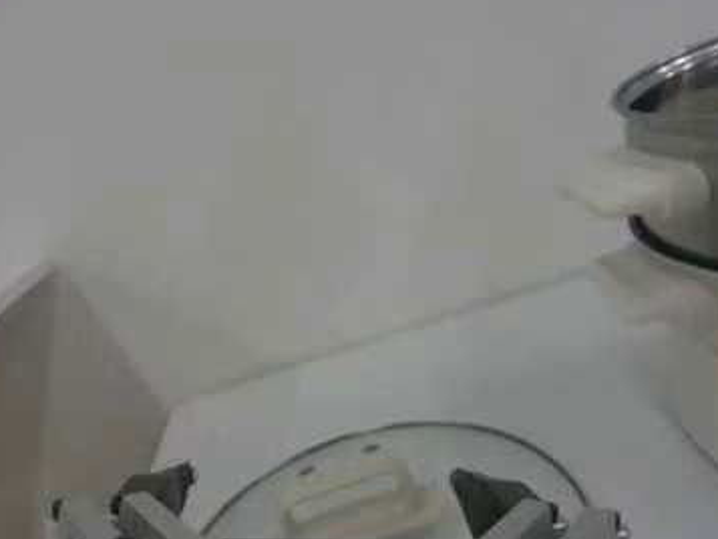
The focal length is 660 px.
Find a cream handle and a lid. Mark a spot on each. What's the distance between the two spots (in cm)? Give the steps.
Cream handle: pixel (638, 184), depth: about 31.0 cm
Lid: pixel (365, 489), depth: about 39.5 cm
Offset in the image plane: about 20.5 cm
Depth offset = 39.5 - 31.0 = 8.5 cm
Straight-line distance = sqrt(offset in the image plane^2 + depth offset^2) = sqrt(20.5^2 + 8.5^2) = 22.2 cm
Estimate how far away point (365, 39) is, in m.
0.599
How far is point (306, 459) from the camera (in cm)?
53.4
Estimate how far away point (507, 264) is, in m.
0.672
